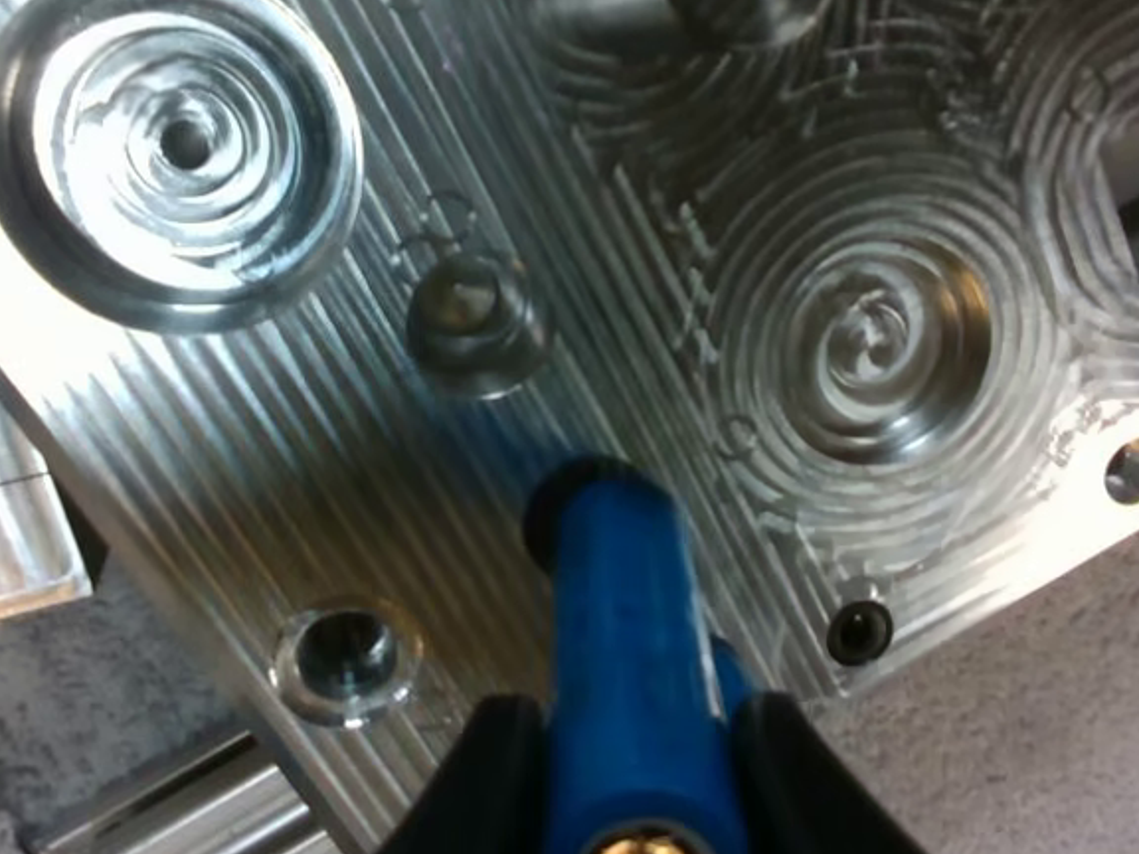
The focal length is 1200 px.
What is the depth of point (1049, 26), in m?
0.154
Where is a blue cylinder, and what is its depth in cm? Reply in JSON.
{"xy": [639, 738], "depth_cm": 9.5}
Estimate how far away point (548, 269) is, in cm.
14.8
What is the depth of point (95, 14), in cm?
13.0
